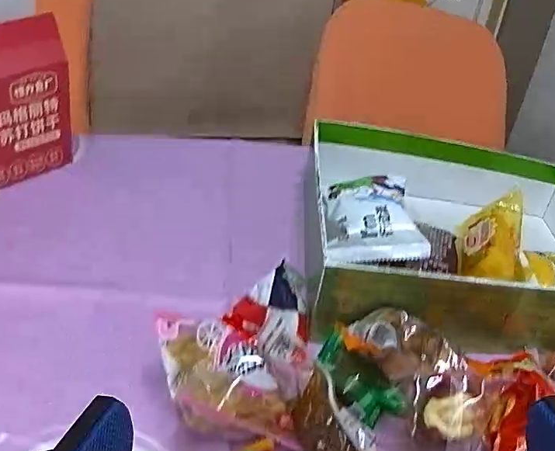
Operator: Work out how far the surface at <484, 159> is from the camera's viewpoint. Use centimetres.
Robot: 44.6 centimetres
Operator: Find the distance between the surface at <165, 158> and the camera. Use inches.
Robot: 18.9 inches
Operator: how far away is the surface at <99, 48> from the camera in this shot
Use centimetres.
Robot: 76.1 centimetres
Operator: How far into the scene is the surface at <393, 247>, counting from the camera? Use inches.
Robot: 12.7 inches
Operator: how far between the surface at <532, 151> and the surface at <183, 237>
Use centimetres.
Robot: 102.4 centimetres
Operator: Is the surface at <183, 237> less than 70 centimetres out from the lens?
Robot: Yes
